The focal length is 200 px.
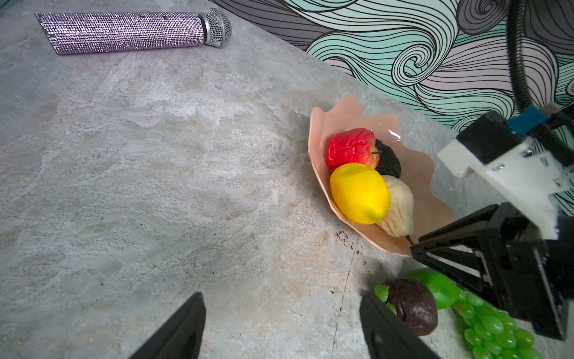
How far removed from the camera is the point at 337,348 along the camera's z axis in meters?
0.219

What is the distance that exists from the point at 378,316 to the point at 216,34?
1.330 feet

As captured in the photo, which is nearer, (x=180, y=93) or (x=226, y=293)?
(x=226, y=293)

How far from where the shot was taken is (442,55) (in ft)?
1.675

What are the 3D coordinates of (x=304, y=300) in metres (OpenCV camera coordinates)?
(0.024, 0.122, 0.228)

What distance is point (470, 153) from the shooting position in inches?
6.42

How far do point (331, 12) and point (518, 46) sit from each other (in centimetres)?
44.8

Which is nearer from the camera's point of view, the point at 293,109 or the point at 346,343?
the point at 346,343

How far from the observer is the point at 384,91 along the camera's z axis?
1.925ft

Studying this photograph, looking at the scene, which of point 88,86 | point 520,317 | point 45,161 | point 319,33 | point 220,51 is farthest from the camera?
point 319,33

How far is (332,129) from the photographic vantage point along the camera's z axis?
327 mm

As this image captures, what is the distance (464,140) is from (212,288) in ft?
0.841

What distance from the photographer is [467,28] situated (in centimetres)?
46.2

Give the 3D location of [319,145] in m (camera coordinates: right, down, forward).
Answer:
(0.055, -0.054, 0.299)

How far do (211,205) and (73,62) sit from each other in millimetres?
238

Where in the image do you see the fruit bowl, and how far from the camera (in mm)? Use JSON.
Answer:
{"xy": [414, 170], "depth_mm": 354}

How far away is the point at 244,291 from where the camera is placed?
20.9 centimetres

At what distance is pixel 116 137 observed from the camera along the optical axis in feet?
0.743
